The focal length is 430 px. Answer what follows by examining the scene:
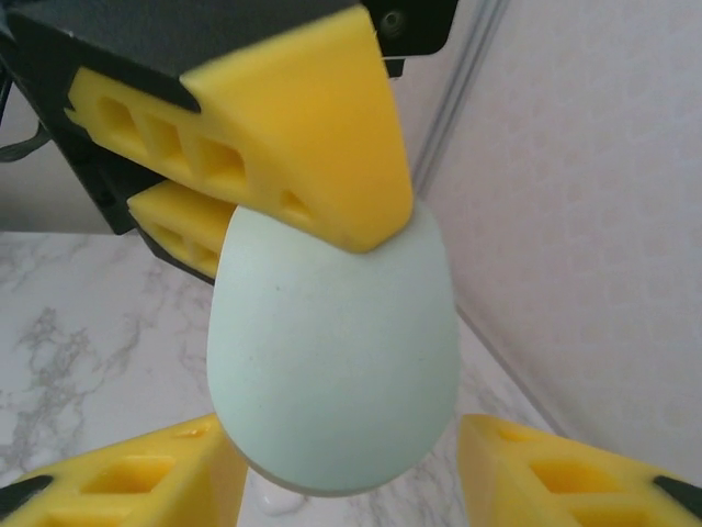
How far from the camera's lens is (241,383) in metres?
0.07

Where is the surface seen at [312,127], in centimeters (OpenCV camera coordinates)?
(-0.5, -1.9, 6.1)

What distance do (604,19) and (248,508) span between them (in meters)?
0.70

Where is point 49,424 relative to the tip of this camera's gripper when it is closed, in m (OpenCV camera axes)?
(-0.280, 0.110, 0.304)

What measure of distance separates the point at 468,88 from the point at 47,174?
0.69 meters

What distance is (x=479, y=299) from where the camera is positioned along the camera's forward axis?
756 mm

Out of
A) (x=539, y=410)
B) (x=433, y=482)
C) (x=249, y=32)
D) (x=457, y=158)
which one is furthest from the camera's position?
(x=457, y=158)

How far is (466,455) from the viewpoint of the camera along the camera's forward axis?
3.43 inches

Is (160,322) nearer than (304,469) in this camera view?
No

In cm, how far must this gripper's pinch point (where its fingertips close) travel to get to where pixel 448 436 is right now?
47.5

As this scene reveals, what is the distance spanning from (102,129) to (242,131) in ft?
0.12

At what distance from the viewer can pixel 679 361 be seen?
0.48 meters

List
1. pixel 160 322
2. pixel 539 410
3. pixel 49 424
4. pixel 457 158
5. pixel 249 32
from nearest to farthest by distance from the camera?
pixel 249 32, pixel 49 424, pixel 160 322, pixel 539 410, pixel 457 158

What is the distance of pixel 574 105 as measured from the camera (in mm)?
589

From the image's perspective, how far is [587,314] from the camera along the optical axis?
576mm

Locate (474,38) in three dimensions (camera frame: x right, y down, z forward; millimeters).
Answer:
(208, -384, 725)

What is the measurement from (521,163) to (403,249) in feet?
2.19

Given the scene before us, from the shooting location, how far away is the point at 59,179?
0.63 m

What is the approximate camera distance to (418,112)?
79.4 centimetres

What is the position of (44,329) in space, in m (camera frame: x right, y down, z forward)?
(-0.342, 0.070, 0.478)

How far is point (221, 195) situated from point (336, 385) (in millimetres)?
37

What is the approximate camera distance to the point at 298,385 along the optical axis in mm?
68

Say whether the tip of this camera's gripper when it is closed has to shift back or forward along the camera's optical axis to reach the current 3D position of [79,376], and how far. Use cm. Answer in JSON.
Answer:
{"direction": "forward", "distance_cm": 35.2}

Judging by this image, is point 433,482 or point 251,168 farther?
point 433,482

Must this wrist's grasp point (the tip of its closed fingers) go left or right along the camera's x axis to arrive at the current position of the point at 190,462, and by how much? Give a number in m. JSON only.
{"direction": "left", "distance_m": 0.026}

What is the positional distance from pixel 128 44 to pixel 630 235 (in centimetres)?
59.3
